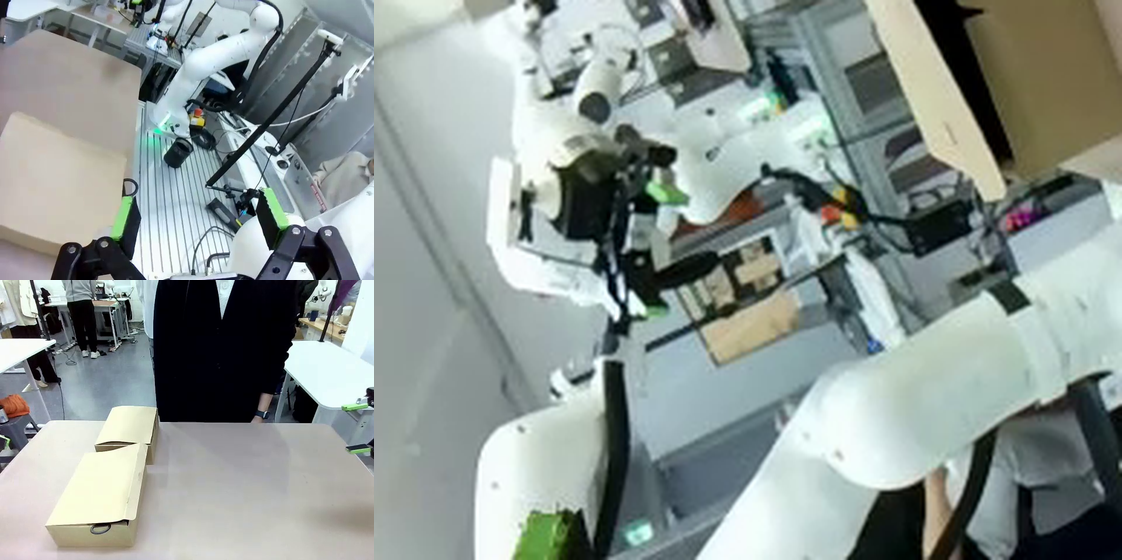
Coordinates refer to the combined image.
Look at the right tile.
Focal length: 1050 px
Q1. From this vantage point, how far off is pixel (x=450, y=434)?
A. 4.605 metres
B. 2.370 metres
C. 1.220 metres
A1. A.

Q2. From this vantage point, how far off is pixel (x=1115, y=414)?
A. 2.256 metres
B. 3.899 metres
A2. A.

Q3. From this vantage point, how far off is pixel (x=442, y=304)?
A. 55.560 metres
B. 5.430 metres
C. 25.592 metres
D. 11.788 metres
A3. B.

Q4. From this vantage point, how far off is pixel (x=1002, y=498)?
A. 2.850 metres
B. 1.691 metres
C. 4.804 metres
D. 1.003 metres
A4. A.

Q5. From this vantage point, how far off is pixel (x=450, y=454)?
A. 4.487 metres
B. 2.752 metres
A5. A.

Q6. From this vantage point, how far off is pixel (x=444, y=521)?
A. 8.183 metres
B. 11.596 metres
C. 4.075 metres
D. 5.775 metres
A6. C.

